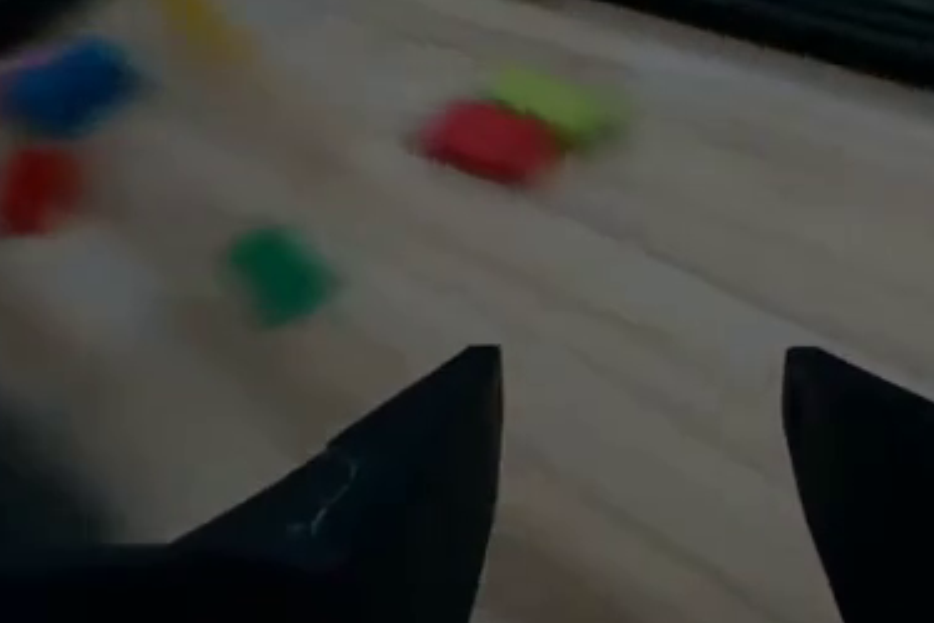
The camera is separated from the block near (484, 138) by 37.3 cm.
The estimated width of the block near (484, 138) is 3.5 cm.
